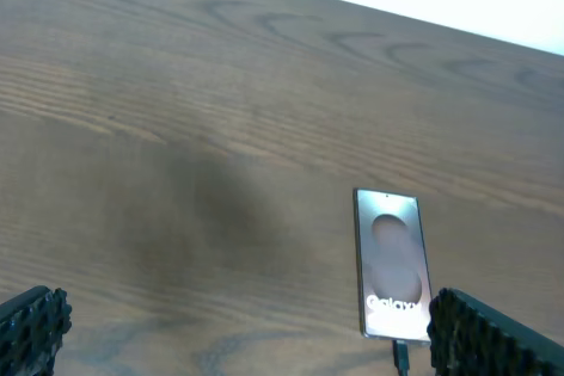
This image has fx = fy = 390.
(1) Estimate the physical length of the phone at <393, 273> from the picture. No need to be exact.
Solution: The actual length of the phone at <393, 273> is close to 6 inches.
(2) distance camera the phone at <393, 273>
No need to be exact.
Solution: The phone at <393, 273> appears at a camera distance of 16 inches.
